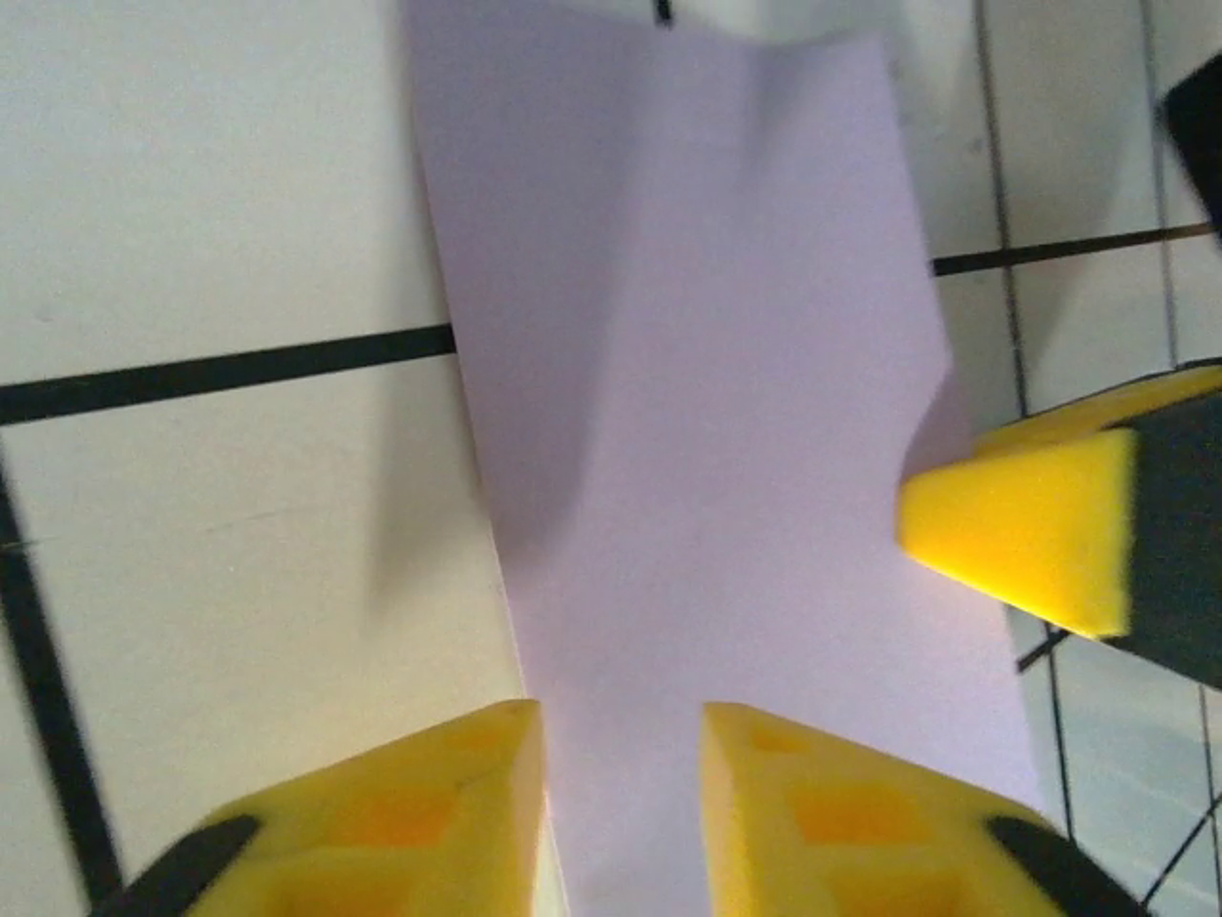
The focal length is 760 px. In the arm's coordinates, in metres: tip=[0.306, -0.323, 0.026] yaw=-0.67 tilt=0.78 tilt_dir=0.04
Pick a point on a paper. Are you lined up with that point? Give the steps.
Paper: pixel (694, 306)
Where the gripper would land, going straight down: (539, 702)
Gap right in the picture: about 0.029 m
Gap up in the picture: about 0.060 m
Picture right, in the arm's axes = (cos(yaw), sin(yaw)) = (cos(-0.67), sin(-0.67)) = (0.784, -0.621)
Picture up, in the arm's axes = (-sin(yaw), cos(yaw)) = (0.621, 0.784)
Move = gap right * picture right + gap up * picture up = 0.029 * (0.784, -0.621) + 0.060 * (0.621, 0.784) = (0.060, 0.029) m
New position = tip + move = (0.306, -0.323) + (0.060, 0.029) = (0.366, -0.294) m
Distance to move = sqrt(0.060^2 + 0.029^2) = 0.067 m
Lined up (within 0.02 m)? 0.067 >= 0.02, so no
